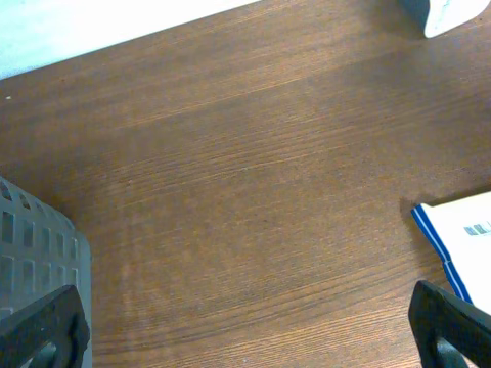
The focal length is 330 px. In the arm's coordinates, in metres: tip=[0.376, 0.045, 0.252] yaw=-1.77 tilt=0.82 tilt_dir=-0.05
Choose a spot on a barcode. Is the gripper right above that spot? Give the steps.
Barcode: pixel (480, 229)
Spot straight below the gripper: (287, 306)
Error right in the image ≈ 0.191 m
Error up in the image ≈ 0.072 m
Image right, in the arm's axes = (cos(yaw), sin(yaw)) = (cos(-1.77), sin(-1.77)) = (-0.198, -0.980)
Image up, in the arm's axes = (-sin(yaw), cos(yaw)) = (0.980, -0.198)
Move = error right × image right + error up × image up = 0.191 × (-0.198, -0.980) + 0.072 × (0.980, -0.198) = (0.033, -0.201) m
Target = tip + move = (0.376, 0.045) + (0.033, -0.201) = (0.409, -0.156) m
Length of the move = √(0.033² + (-0.201)²) = 0.204 m
Lined up (within 0.02 m)? 0.204 ≥ 0.02, so no
